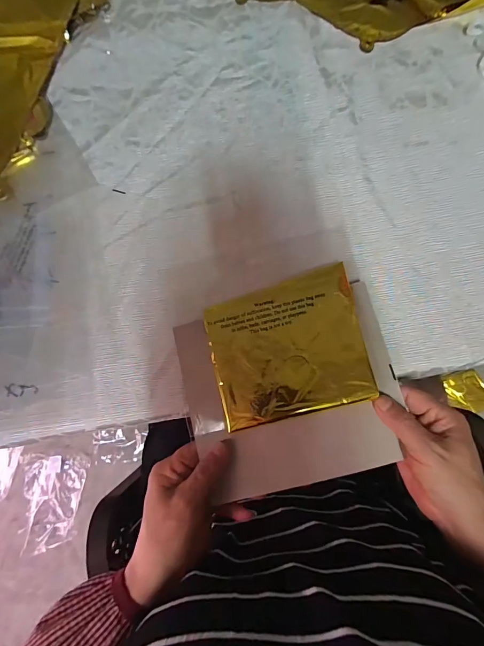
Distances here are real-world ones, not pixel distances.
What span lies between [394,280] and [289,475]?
216 millimetres

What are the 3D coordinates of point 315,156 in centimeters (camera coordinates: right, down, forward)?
(8.1, -18.2, 36.4)

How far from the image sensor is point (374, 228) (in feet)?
1.146

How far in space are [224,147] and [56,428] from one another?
33.7cm

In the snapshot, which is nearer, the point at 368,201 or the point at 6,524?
the point at 368,201

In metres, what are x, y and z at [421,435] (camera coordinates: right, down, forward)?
(0.147, 0.093, 0.273)

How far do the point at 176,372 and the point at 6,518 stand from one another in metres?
1.119

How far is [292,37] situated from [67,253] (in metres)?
0.350

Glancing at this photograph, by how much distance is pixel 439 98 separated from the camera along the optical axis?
37.1 cm

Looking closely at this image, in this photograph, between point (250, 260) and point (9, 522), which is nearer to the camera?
point (250, 260)

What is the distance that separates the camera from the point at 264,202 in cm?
35.6

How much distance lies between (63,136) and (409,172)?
382 millimetres

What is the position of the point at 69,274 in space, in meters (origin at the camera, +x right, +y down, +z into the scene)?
(-0.179, -0.050, 0.345)

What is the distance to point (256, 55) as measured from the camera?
0.382 meters

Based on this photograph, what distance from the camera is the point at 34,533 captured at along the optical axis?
3.218ft

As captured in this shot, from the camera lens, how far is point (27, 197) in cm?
35.6

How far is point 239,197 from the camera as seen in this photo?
0.358 metres

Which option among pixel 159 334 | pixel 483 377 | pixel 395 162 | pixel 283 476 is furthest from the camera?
pixel 483 377

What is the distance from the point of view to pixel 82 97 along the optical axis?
1.228 ft

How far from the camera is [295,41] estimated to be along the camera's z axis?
379 millimetres

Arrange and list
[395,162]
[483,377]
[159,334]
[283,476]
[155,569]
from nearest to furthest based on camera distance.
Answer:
1. [155,569]
2. [283,476]
3. [159,334]
4. [395,162]
5. [483,377]

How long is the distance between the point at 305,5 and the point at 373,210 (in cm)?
25.9

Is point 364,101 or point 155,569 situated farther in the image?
point 364,101
